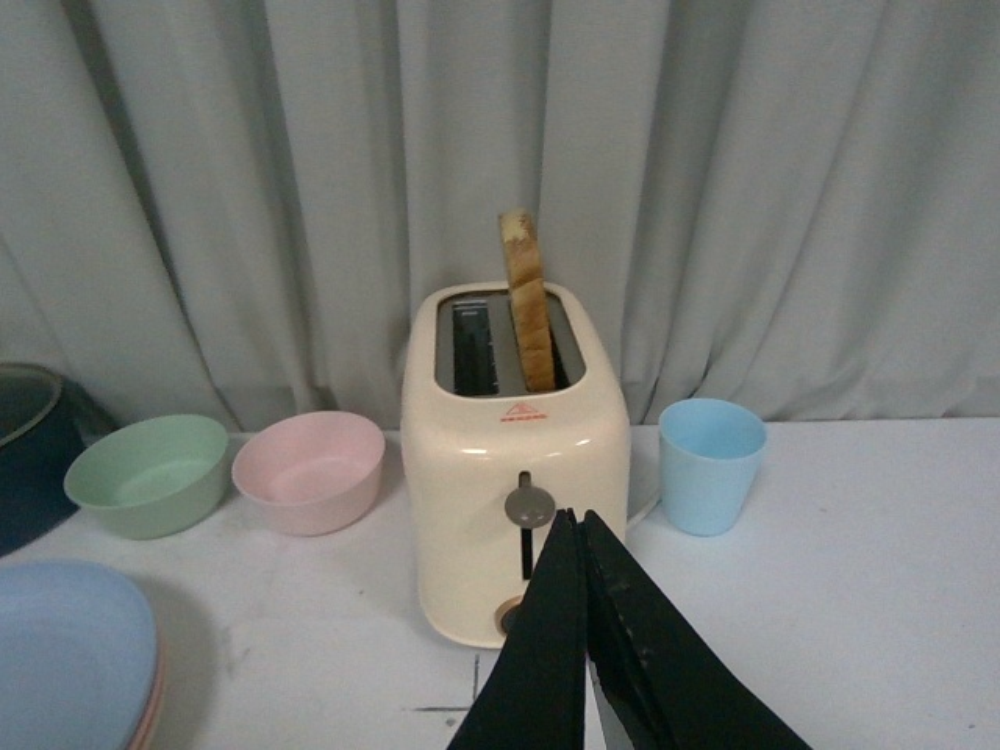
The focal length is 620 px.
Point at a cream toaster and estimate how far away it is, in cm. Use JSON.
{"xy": [497, 453], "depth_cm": 31.4}
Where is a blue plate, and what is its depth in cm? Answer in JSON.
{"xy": [78, 625], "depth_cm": 39.4}
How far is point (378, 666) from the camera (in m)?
0.382
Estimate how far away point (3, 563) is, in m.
0.473
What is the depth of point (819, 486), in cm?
51.4
